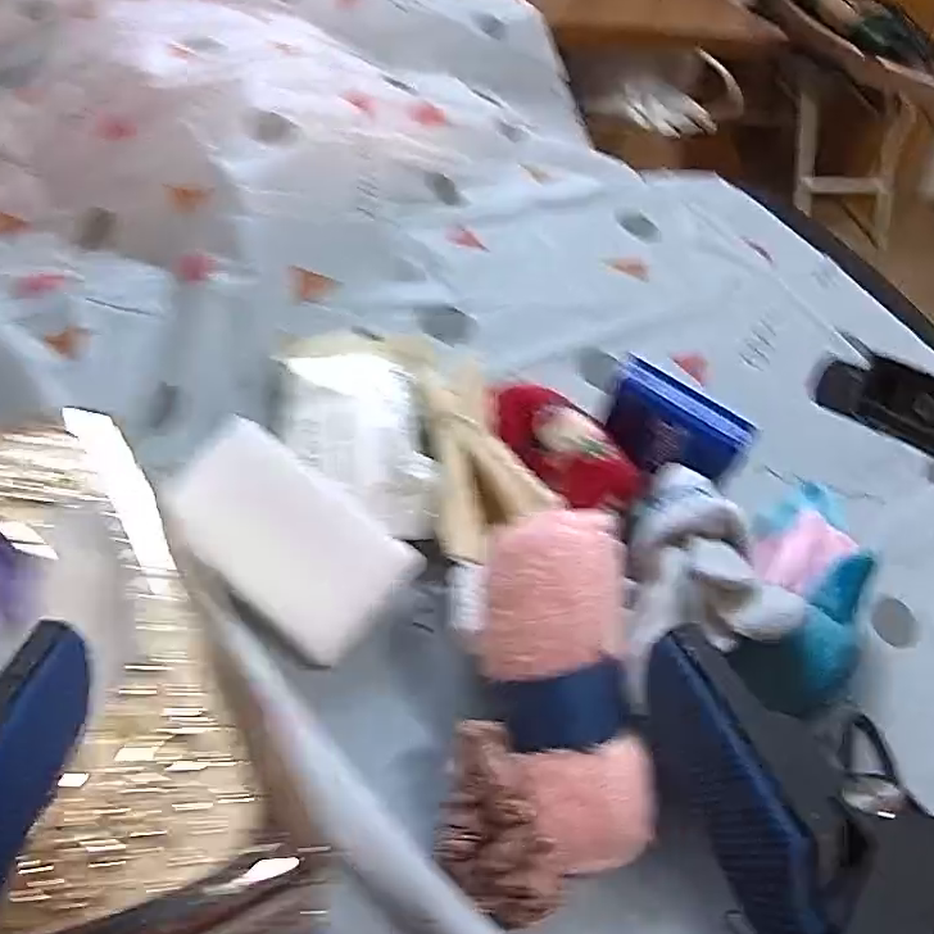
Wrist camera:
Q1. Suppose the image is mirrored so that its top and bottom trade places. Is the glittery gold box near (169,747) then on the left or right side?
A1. left

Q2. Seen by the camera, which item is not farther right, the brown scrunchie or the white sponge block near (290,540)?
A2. the white sponge block

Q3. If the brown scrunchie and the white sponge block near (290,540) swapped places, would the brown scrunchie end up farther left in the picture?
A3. yes

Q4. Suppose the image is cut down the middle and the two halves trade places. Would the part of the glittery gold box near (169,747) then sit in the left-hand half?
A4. no

